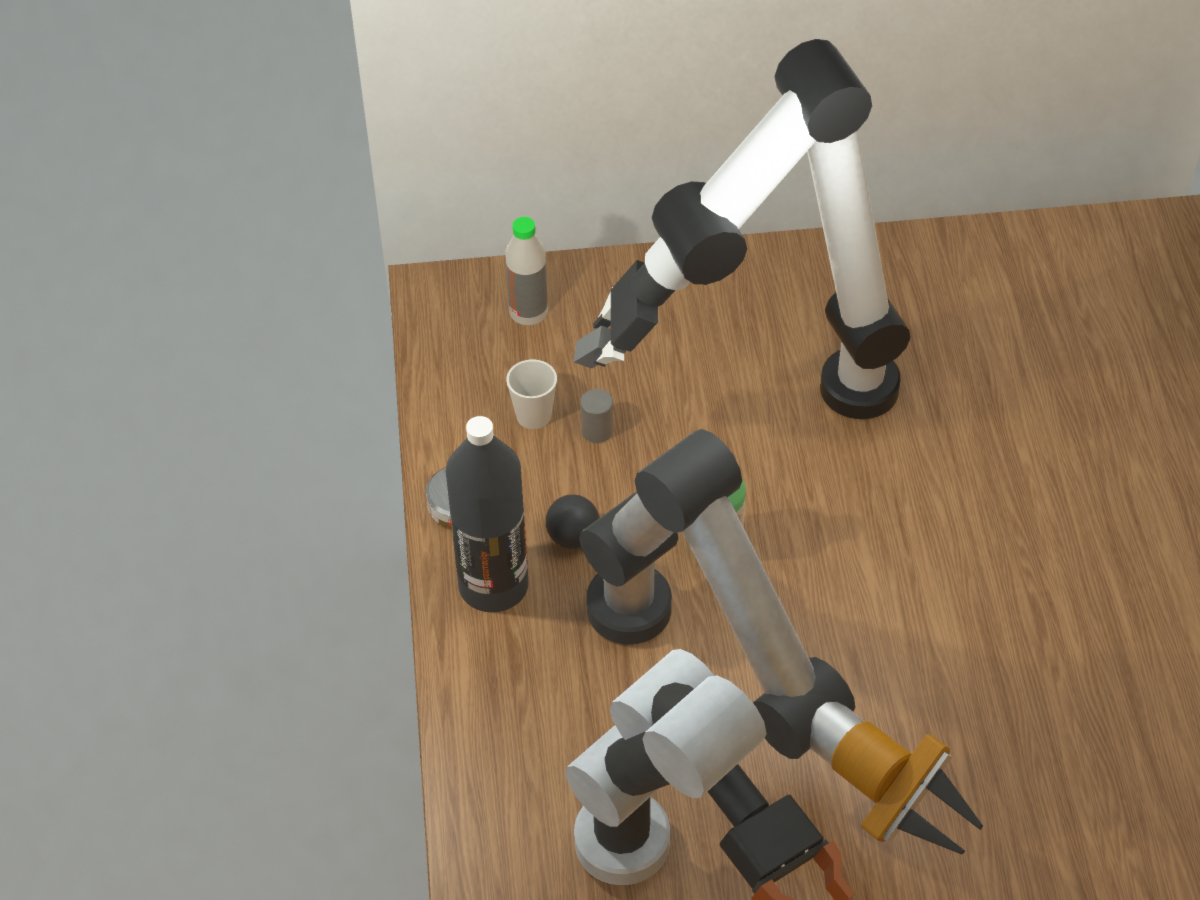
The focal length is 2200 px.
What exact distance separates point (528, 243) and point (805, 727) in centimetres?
82.2

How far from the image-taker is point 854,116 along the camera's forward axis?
245.5 cm

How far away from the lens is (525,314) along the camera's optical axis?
9.840 ft

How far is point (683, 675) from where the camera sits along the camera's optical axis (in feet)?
7.454

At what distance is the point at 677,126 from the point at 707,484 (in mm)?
879

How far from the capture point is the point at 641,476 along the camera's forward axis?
2377 mm

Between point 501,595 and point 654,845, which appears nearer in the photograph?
point 654,845

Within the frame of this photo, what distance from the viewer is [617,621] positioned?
8.752 ft

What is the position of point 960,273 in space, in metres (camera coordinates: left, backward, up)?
(-0.503, -3.066, 0.246)

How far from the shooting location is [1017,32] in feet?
9.912

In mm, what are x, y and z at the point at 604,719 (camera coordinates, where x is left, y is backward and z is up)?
(-5, -2622, -322)

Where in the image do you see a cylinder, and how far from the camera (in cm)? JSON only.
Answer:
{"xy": [596, 415], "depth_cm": 284.0}

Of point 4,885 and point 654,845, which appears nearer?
point 654,845

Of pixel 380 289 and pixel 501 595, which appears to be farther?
pixel 380 289

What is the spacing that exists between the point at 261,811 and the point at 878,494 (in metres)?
1.246

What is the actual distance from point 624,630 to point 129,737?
126.1 cm

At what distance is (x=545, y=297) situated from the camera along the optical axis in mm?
2996

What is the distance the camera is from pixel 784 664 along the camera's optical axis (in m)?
2.423
